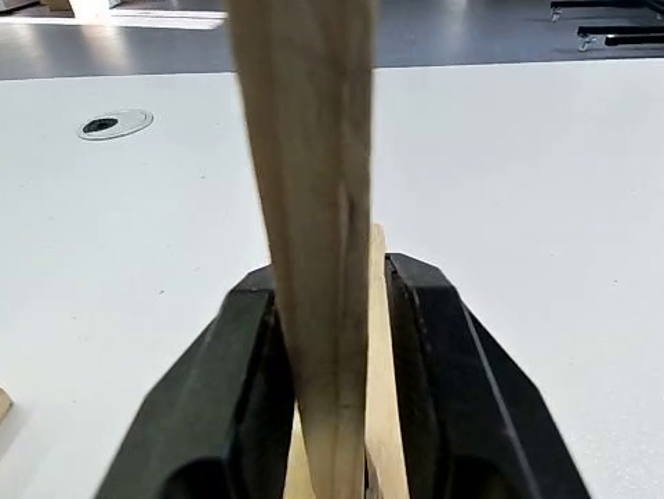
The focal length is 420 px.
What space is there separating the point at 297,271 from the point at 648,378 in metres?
0.16

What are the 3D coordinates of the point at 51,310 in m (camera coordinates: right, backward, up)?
(-0.132, -0.200, -0.029)

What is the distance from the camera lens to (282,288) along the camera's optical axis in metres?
0.07

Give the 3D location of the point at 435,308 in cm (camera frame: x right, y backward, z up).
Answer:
(1.7, -6.7, -0.9)

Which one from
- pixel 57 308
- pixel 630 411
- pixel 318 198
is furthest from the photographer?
pixel 57 308

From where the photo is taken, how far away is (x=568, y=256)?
7.93 inches

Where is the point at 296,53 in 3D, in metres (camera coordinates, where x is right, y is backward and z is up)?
(-0.005, -0.064, 0.030)

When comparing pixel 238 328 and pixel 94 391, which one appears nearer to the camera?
pixel 238 328

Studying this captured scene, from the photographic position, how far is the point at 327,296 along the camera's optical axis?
0.217ft

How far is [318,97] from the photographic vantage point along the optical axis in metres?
0.07

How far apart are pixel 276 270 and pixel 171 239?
0.18 m

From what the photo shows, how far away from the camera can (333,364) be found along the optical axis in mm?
71

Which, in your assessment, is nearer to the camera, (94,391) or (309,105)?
(309,105)

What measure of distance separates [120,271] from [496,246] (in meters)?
0.19

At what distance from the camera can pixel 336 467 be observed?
0.277 feet

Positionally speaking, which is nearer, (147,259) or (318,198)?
(318,198)

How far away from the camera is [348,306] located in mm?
68

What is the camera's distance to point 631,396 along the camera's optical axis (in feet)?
0.49

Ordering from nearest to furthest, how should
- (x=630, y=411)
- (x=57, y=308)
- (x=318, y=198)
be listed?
(x=318, y=198) → (x=630, y=411) → (x=57, y=308)

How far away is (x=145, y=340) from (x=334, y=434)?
13.0 centimetres

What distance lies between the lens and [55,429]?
15.2 cm

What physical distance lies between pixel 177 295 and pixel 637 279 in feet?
0.69

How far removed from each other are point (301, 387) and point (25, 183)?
31.2 centimetres
